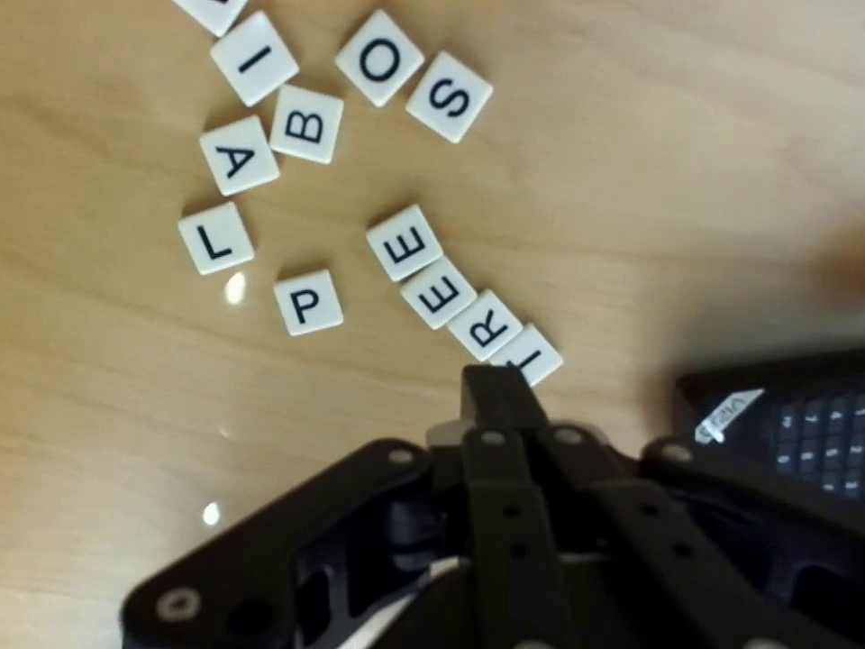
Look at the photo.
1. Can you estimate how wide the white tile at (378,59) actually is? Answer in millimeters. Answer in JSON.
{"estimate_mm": 19}
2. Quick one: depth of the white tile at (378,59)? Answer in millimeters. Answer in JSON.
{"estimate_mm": 185}
